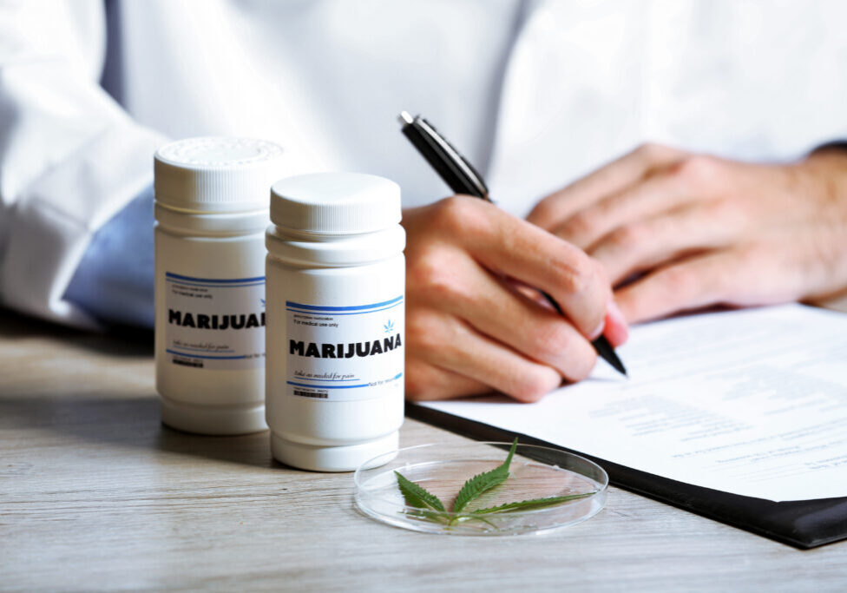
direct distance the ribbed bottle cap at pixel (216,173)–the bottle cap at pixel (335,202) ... 0.06 meters.
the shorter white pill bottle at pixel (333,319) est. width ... 0.05 meters.
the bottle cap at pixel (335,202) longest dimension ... 0.04 meters.
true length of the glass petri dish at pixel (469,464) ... 0.09 meters.
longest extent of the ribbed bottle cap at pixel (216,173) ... 0.05 meters.
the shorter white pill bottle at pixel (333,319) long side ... 0.11 meters.
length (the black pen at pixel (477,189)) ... 0.14 meters.
